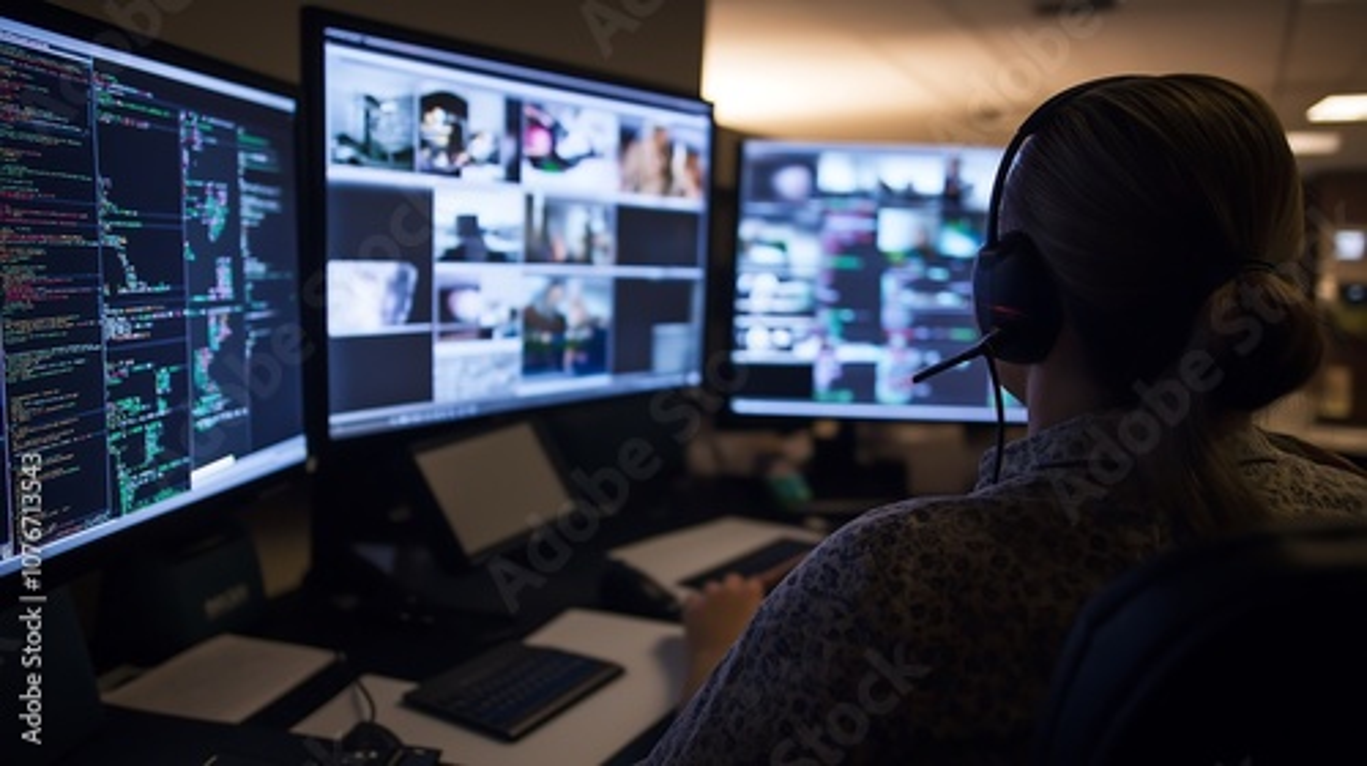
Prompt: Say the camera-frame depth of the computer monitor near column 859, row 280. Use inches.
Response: 69.7 inches.

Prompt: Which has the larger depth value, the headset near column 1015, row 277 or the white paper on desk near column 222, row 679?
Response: The white paper on desk.

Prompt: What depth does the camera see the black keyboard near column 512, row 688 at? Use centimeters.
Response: 116.3 centimeters.

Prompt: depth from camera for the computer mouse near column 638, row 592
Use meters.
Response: 1.374 meters.

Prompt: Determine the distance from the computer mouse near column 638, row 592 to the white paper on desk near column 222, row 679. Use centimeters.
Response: 40.1 centimeters.

